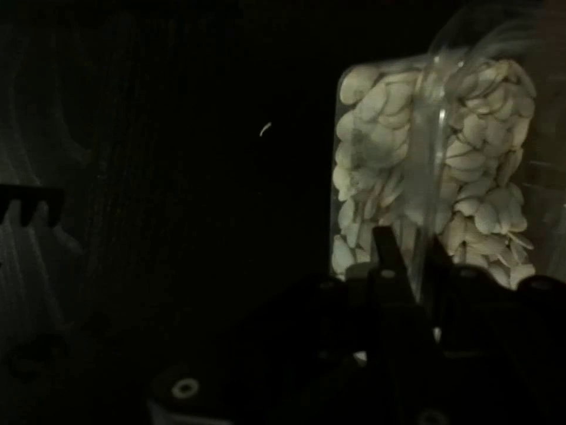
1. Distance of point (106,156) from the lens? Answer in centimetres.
30.2 centimetres
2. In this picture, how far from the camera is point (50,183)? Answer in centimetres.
30.0 centimetres
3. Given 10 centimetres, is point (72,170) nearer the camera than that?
no
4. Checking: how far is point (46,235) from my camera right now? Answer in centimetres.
31.1 centimetres
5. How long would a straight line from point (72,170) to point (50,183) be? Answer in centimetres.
1.6 centimetres
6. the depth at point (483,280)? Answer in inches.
4.8 inches
